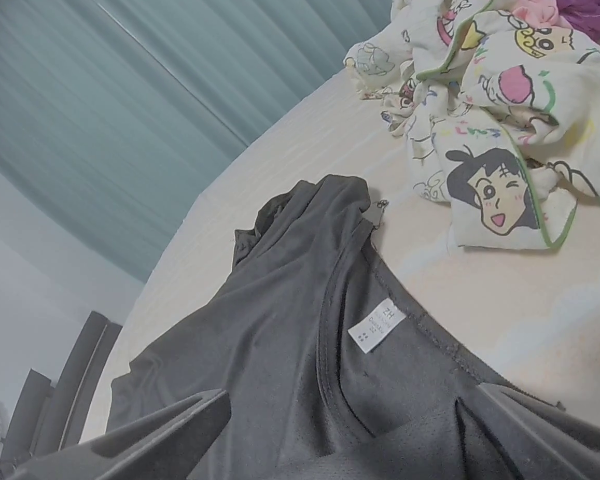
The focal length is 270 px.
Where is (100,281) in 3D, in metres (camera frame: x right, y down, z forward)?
(-1.755, 0.330, 2.096)

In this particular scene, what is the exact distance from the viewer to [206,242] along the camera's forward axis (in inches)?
24.00

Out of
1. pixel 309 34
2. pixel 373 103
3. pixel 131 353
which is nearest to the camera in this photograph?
pixel 373 103

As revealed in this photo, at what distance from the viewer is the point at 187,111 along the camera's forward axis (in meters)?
1.508

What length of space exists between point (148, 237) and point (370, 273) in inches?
92.58

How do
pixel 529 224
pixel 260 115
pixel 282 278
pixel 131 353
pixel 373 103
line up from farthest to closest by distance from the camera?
pixel 260 115 > pixel 131 353 > pixel 373 103 > pixel 282 278 > pixel 529 224

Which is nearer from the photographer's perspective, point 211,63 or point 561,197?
point 561,197

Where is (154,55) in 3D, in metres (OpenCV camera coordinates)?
(-0.851, -1.034, 1.285)

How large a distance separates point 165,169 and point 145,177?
0.177 m

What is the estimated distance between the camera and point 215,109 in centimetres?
149.1

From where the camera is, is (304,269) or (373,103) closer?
(304,269)

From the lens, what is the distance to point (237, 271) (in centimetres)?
32.3

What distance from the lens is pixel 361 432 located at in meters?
0.109

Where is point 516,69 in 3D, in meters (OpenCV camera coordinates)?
(0.106, -0.091, 0.097)

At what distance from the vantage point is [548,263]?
3.82 inches

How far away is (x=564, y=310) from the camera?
0.260 feet

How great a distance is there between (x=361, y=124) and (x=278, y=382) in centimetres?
37.2

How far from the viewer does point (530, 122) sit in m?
0.097

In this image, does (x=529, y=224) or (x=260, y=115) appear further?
(x=260, y=115)

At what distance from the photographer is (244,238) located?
0.333 meters

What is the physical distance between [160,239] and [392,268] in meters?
2.322

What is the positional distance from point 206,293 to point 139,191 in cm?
184.4

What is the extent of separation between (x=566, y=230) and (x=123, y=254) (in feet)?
9.094
